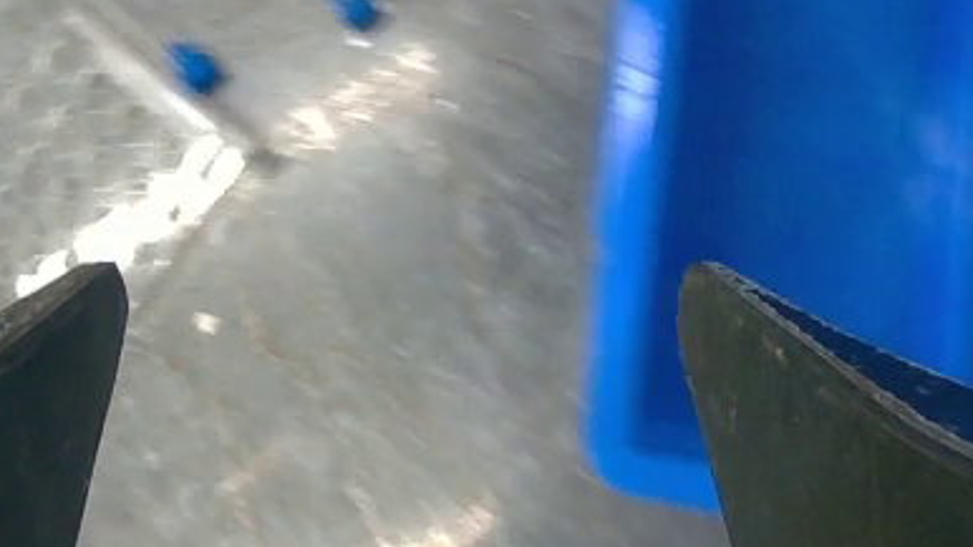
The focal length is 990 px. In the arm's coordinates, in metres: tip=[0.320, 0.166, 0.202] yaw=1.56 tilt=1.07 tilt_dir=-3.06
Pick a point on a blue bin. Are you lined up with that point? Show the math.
Blue bin: at (916, 84)
Spot straight below the gripper: (500, 325)
Error right in the image ≈ 0.136 m
Error up in the image ≈ 0.074 m
Image right, in the arm's axes = (cos(yaw), sin(yaw)) = (cos(1.56), sin(1.56)) = (0.011, 1.000)
Image up, in the arm's axes = (-sin(yaw), cos(yaw)) = (-1.000, 0.011)
Move = error right × image right + error up × image up = 0.136 × (0.011, 1.000) + 0.074 × (-1.000, 0.011) = (-0.073, 0.137) m
Target = tip + move = (0.320, 0.166) + (-0.073, 0.137) = (0.247, 0.303) m
Length of the move = √((-0.073)² + 0.137²) = 0.155 m
Lined up (within 0.02 m)? 0.155 ≥ 0.02, so no
